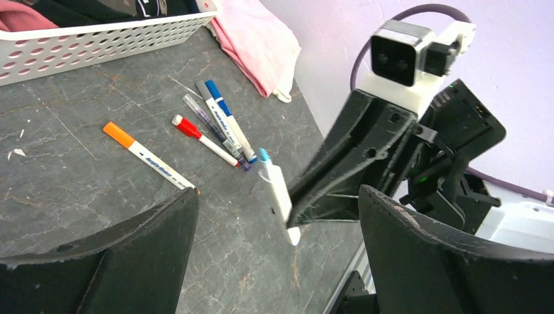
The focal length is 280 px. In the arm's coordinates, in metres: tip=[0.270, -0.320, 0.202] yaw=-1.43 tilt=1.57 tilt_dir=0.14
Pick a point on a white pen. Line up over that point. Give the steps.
White pen: at (270, 173)
Spot straight below the gripper: (118, 270)
Offset right in the picture: about 0.000 m
Offset up in the picture: about 0.016 m
Picture right, in the arm's axes = (cos(yaw), sin(yaw)) = (cos(-1.43), sin(-1.43)) = (0.140, -0.990)
Picture up, in the arm's axes = (-sin(yaw), cos(yaw)) = (0.990, 0.140)
Move = offset right * picture right + offset up * picture up = 0.000 * (0.140, -0.990) + 0.016 * (0.990, 0.140) = (0.016, 0.002) m
Target = tip + move = (0.270, -0.320) + (0.016, 0.002) = (0.286, -0.318) m
Length of the move = sqrt(0.016^2 + 0.002^2) = 0.016 m
Lined up already (within 0.02 m)? 0.016 < 0.02, so yes
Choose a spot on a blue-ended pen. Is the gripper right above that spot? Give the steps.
Blue-ended pen: at (247, 150)
Spot straight below the gripper: (118, 270)
Offset right in the picture: about 0.118 m
Offset up in the picture: about 0.204 m
Picture right, in the arm's axes = (cos(yaw), sin(yaw)) = (cos(-1.43), sin(-1.43)) = (0.140, -0.990)
Picture up, in the arm's axes = (-sin(yaw), cos(yaw)) = (0.990, 0.140)
Move = offset right * picture right + offset up * picture up = 0.118 * (0.140, -0.990) + 0.204 * (0.990, 0.140) = (0.218, -0.088) m
Target = tip + move = (0.270, -0.320) + (0.218, -0.088) = (0.488, -0.408) m
Length of the move = sqrt(0.218^2 + (-0.088)^2) = 0.235 m
Lined up (within 0.02 m)? 0.235 >= 0.02, so no
